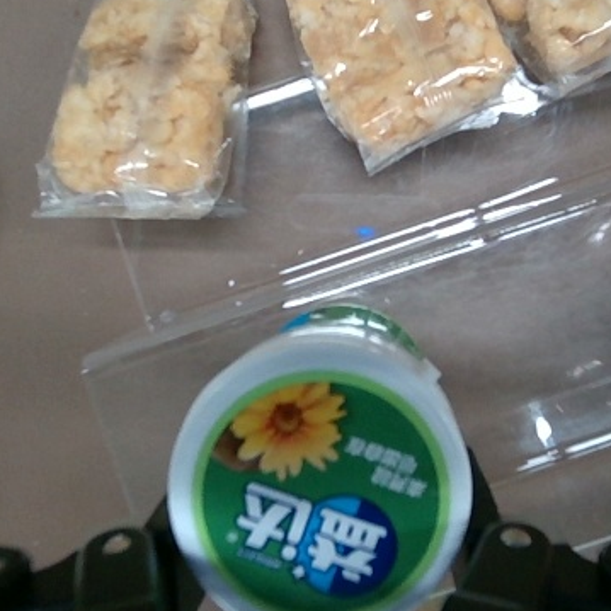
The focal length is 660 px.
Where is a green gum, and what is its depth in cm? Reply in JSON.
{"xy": [320, 506], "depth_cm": 11.7}
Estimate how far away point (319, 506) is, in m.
0.12
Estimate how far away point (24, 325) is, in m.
0.29
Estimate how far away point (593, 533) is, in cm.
28.8
